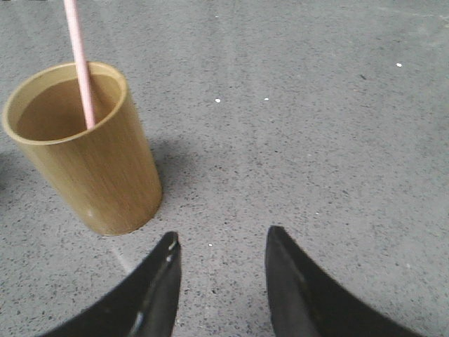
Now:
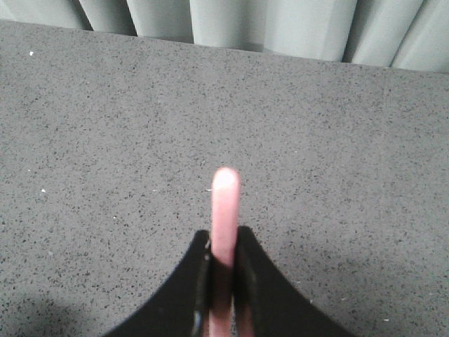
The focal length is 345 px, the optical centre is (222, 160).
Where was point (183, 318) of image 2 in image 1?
on the gripper
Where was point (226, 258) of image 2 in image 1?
moved
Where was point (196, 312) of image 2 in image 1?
on the gripper
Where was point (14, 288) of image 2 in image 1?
out of view
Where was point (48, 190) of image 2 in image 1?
out of view
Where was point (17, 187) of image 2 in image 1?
out of view
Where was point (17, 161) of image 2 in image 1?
out of view
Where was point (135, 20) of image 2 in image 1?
out of view
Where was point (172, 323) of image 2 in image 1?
on the gripper
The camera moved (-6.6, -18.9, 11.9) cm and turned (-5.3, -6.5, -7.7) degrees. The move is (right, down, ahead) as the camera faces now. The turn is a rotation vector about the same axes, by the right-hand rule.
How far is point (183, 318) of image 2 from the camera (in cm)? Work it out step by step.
In image 1: it moves with the camera, so can't triangulate
Estimated depth ≈ 6.6 cm
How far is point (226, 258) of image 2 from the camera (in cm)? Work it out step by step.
In image 1: it moved, so can't triangulate
Estimated depth ≈ 9.4 cm
